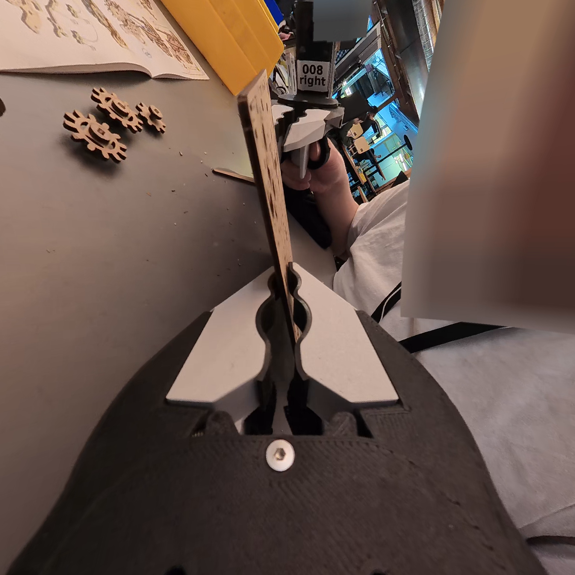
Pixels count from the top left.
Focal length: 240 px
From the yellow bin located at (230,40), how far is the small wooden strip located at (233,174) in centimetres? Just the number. 24.0
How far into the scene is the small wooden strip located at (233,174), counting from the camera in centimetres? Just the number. 26.6
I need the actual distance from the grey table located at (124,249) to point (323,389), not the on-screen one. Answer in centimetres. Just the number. 12.6
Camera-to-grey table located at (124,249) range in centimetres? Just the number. 13.0
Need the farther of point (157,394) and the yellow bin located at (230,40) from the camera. yellow bin located at (230,40)
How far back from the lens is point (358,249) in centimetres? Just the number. 37.3
